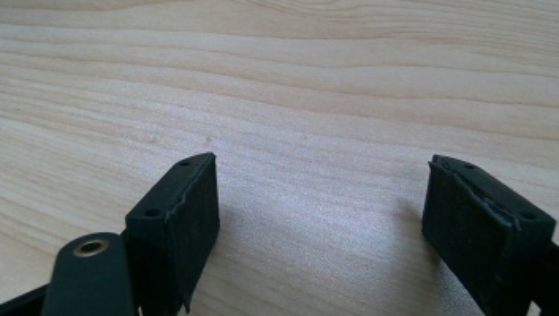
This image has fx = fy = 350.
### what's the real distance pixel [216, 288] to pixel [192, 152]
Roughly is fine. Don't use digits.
forty-six millimetres

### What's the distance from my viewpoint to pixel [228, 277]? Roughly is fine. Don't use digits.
ninety-seven millimetres

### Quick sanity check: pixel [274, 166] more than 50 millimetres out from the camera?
yes

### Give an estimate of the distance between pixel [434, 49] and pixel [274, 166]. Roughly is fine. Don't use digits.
eighty-five millimetres

